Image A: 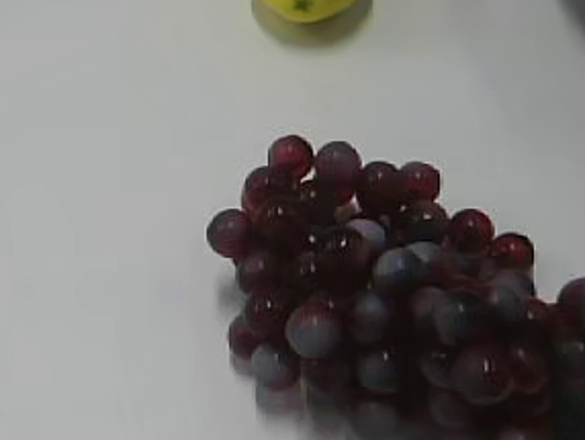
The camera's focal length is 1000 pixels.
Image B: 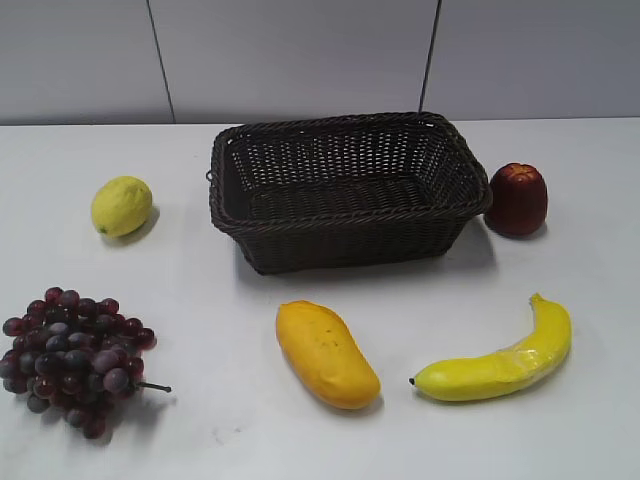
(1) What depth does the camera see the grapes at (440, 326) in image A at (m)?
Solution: 0.325
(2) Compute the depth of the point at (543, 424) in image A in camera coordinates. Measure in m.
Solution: 0.334
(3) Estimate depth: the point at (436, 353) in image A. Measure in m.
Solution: 0.336
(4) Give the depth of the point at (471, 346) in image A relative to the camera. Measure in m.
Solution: 0.326
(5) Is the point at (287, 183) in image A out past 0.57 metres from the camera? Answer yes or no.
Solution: No.
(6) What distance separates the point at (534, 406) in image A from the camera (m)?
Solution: 0.336
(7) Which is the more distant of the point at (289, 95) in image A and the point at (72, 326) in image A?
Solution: point at (289, 95) in image A
